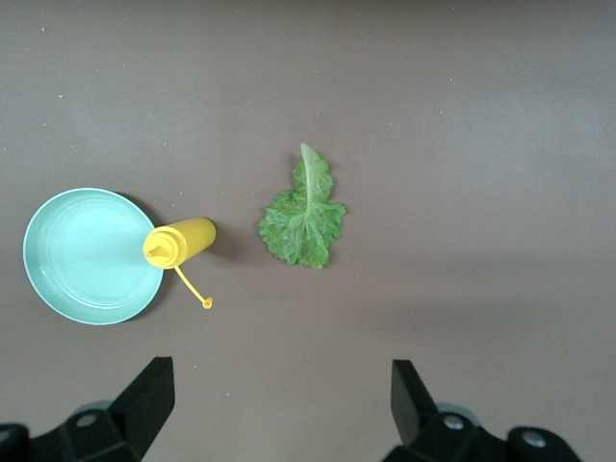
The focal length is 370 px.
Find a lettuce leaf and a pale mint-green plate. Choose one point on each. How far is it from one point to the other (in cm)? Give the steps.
Lettuce leaf: pixel (300, 225), depth ≈ 52.7 cm
Pale mint-green plate: pixel (89, 269), depth ≈ 54.5 cm
Gap across the image ≈ 31.9 cm
Depth gap = 54.5 - 52.7 = 1.8 cm
Total distance = √(gap across the image² + depth gap²) = √(31.9² + 1.8²) = 32.0 cm
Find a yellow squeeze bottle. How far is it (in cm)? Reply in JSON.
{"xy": [174, 243], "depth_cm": 39.5}
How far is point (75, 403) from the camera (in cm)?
58.2
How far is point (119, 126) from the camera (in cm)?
52.2
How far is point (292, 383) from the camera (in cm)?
57.7
